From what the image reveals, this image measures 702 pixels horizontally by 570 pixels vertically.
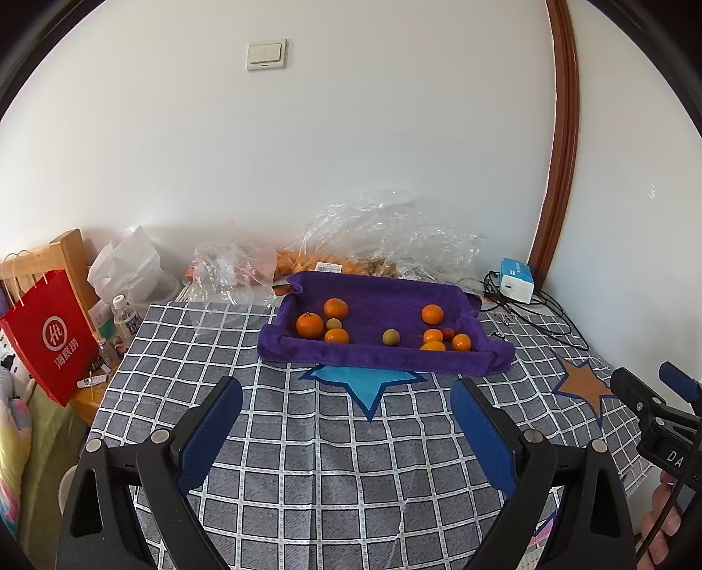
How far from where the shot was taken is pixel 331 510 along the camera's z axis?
21.0 centimetres

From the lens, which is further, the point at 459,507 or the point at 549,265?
the point at 549,265

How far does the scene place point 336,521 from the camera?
0.201 m

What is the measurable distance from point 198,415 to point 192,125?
676mm

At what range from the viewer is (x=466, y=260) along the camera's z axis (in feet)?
2.001

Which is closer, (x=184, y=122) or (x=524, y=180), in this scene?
(x=184, y=122)

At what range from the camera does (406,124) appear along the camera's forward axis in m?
0.505

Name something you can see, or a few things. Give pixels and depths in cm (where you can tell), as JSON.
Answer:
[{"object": "purple towel-lined tray", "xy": [377, 355], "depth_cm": 37.2}, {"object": "red paper bag", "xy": [48, 338]}, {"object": "fruits", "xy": [309, 325], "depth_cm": 40.6}, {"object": "checked tablecloth", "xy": [334, 447], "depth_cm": 27.1}]

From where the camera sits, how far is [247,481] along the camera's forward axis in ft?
0.738

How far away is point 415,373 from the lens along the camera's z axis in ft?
1.249

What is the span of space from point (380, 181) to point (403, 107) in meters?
0.194

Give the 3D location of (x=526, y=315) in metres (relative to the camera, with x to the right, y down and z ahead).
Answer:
(0.420, 0.025, 0.531)

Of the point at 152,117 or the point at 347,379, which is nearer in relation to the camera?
the point at 347,379

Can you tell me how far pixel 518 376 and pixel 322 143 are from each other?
0.606 metres

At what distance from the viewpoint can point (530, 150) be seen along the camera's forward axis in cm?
52.7

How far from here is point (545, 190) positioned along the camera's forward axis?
0.587 meters

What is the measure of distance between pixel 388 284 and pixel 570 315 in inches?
21.87

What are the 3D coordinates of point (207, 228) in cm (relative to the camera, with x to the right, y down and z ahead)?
(-35.5, -19.4, 60.2)
